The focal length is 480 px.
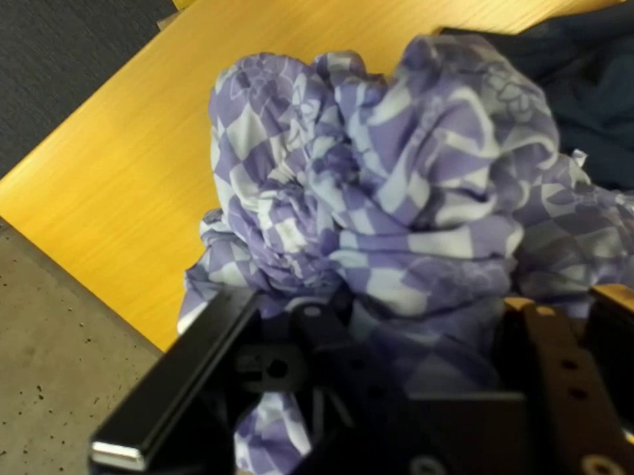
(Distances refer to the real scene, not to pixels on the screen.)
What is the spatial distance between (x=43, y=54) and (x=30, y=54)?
3.0cm

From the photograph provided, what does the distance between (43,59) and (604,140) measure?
1.12 metres

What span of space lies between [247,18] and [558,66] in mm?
207

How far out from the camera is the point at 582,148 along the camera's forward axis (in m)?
0.30

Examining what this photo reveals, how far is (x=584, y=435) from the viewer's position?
0.08 metres

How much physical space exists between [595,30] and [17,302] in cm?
46.3

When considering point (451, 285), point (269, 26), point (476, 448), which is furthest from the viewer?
point (269, 26)

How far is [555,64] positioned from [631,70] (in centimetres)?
4.3

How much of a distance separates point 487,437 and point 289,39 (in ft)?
0.98

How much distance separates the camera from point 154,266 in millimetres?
421

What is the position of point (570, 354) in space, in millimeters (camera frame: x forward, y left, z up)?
(98, -51, -24)

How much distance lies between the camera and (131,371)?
442mm

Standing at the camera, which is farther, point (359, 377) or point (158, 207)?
point (158, 207)

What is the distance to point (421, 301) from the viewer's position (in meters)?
0.12

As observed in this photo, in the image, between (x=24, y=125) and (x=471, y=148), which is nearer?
(x=471, y=148)

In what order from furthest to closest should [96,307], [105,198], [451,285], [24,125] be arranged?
[24,125], [96,307], [105,198], [451,285]

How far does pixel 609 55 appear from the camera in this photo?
0.30m

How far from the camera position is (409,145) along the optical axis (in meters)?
0.13

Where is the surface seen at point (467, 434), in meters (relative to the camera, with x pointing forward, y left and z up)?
(0.086, -0.027, -0.035)

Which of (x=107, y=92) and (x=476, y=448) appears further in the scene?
(x=107, y=92)

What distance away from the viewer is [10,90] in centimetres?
108.4

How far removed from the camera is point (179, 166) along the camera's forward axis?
1.227 feet

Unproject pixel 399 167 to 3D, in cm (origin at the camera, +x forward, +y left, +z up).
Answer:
(12.7, -2.1, 1.8)
